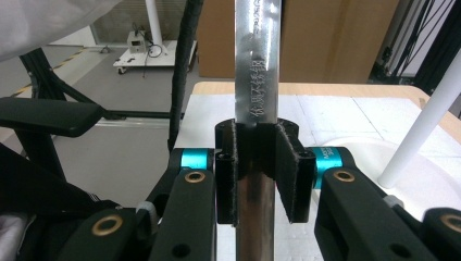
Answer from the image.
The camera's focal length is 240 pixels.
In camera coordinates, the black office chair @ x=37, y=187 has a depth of 17.0 inches.
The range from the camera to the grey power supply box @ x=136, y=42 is 94.0 inches.
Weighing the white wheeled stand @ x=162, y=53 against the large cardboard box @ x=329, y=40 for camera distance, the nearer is the large cardboard box.
